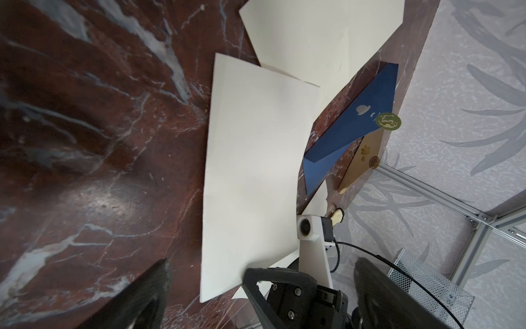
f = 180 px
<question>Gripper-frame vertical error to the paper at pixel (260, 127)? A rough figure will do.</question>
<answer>up: 4 centimetres</answer>
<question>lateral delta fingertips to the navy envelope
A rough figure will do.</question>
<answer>right: 13 centimetres</answer>
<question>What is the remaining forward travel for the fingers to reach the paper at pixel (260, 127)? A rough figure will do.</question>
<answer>9 centimetres</answer>
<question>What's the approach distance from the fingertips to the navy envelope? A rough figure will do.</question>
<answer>19 centimetres</answer>
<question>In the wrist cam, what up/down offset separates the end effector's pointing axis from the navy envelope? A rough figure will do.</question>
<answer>up: 2 centimetres</answer>
